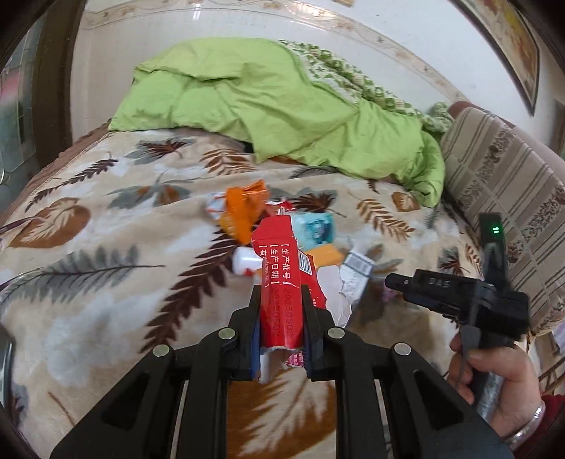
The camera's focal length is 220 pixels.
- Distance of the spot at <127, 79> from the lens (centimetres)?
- about 53.7 cm
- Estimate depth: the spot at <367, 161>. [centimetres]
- about 55.8 cm
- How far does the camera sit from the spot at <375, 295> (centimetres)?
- about 25.6 cm
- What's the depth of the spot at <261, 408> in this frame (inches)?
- about 5.0 in
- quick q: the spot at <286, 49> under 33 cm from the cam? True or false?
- false
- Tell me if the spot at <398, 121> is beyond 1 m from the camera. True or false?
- false
